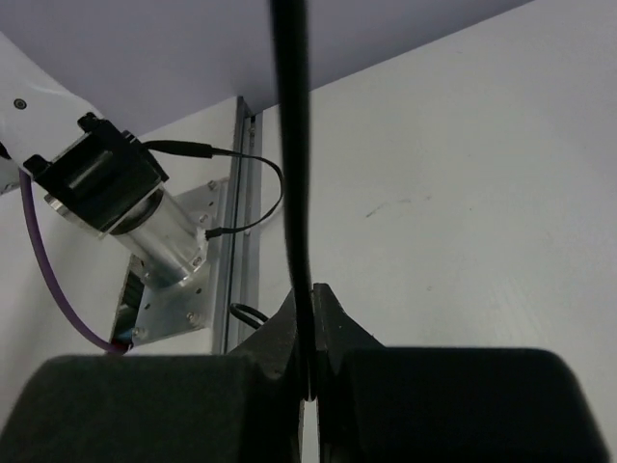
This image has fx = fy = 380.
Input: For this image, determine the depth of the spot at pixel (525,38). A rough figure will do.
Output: I'd say 0.43 m.
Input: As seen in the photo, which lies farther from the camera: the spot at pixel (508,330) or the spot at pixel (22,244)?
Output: The spot at pixel (22,244) is the farther one.
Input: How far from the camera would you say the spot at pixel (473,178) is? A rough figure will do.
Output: Depth: 0.34 m.
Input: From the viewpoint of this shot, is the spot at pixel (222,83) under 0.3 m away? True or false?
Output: false
